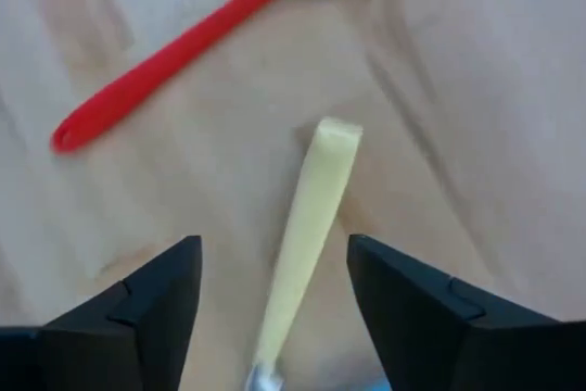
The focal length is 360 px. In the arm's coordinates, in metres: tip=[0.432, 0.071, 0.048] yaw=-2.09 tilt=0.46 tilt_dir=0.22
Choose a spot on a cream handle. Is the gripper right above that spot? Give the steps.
Cream handle: pixel (310, 217)
Spot straight below the gripper: (306, 236)
Gap right in the image ~ 0.001 m
Gap up in the image ~ 0.008 m
Image right, in the arm's axes = (cos(yaw), sin(yaw)) = (cos(-2.09), sin(-2.09)) = (-0.496, -0.868)
Image up, in the arm's axes = (-sin(yaw), cos(yaw)) = (0.868, -0.496)
Move = gap right * image right + gap up * image up = 0.001 * (-0.496, -0.868) + 0.008 * (0.868, -0.496) = (0.006, -0.005) m
New position = tip + move = (0.432, 0.071) + (0.006, -0.005) = (0.438, 0.066) m
Distance to move = sqrt(0.006**2 + (-0.005)**2) = 0.008 m
Lined up (within 0.02 m)? 0.008 < 0.02, so yes
